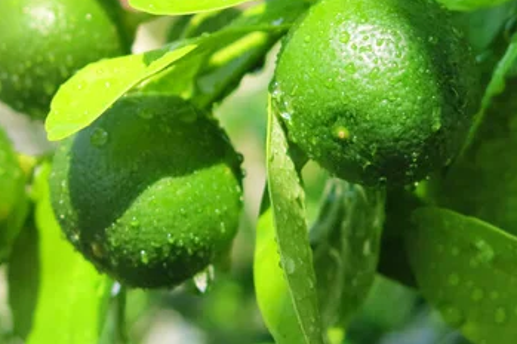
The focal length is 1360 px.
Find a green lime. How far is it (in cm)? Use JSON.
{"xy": [377, 85], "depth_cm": 26.9}
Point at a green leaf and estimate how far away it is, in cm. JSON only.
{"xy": [291, 267], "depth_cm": 25.6}
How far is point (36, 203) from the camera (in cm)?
34.6
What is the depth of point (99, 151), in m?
0.29
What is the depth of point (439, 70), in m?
0.27
